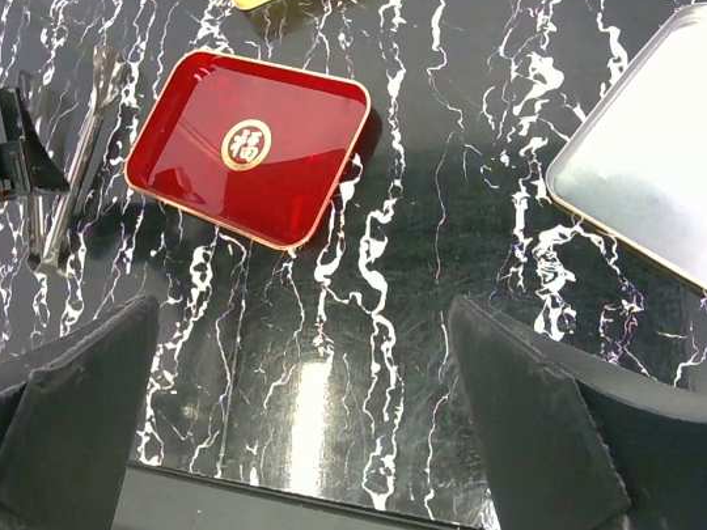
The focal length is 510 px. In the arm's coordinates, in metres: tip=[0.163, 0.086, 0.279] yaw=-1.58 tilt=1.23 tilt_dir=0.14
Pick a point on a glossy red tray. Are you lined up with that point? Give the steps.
Glossy red tray: at (245, 144)
Where the gripper would land if it went straight down: (447, 375)
Error right in the picture ≈ -0.174 m
Error up in the picture ≈ 0.231 m
Picture right, in the arm's axes = (cos(yaw), sin(yaw)) = (cos(-1.58), sin(-1.58)) = (-0.009, -1.000)
Picture up, in the arm's axes = (-sin(yaw), cos(yaw)) = (1.000, -0.009)
Move = error right × picture right + error up × picture up = -0.174 × (-0.009, -1.000) + 0.231 × (1.000, -0.009) = (0.233, 0.172) m
New position = tip + move = (0.163, 0.086) + (0.233, 0.172) = (0.396, 0.258) m
Length of the move = √(0.233² + 0.172²) = 0.290 m
Lined up (within 0.02 m)? 0.290 ≥ 0.02, so no
